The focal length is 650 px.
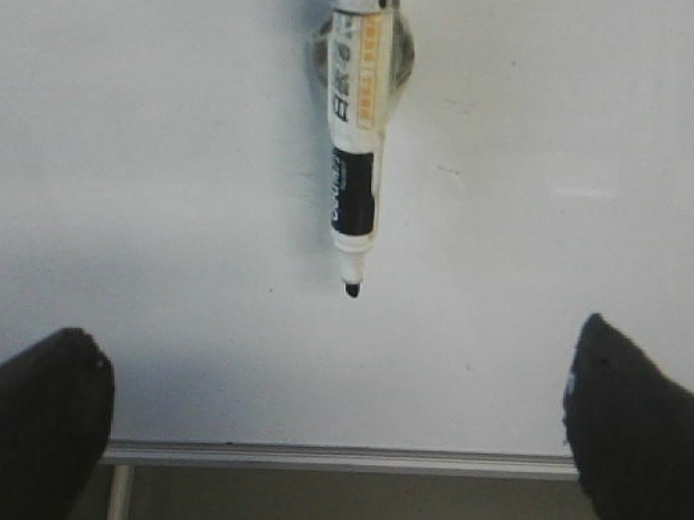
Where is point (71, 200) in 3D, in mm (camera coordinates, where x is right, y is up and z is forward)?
(-97, 21, 229)

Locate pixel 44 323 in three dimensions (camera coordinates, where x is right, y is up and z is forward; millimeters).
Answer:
(-124, -26, 270)

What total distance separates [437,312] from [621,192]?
0.08 meters

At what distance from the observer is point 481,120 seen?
0.685ft

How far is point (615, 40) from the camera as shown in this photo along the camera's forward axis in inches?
7.54

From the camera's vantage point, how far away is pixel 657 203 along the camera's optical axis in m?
0.23

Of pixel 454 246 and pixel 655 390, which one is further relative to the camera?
pixel 454 246

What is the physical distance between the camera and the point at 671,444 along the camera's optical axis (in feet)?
0.26

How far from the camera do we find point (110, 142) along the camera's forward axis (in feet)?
0.70

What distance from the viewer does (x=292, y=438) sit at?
31.6 centimetres

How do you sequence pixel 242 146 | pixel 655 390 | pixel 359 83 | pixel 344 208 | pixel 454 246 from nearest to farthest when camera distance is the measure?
pixel 655 390 → pixel 359 83 → pixel 344 208 → pixel 242 146 → pixel 454 246

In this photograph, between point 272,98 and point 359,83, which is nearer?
point 359,83

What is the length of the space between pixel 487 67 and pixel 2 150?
0.526ft

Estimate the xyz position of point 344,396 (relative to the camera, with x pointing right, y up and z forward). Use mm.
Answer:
(-1, -61, 296)

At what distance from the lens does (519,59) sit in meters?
0.20

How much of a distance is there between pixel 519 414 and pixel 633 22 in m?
0.18

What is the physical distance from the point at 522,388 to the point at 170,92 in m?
0.19

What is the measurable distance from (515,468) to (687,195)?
15.9cm

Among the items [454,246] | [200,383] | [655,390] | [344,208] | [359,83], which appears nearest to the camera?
[655,390]

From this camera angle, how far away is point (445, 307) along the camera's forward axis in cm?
26.0

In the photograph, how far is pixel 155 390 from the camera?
29.7 centimetres

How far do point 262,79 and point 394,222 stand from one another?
0.227ft

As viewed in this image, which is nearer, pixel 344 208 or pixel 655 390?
pixel 655 390
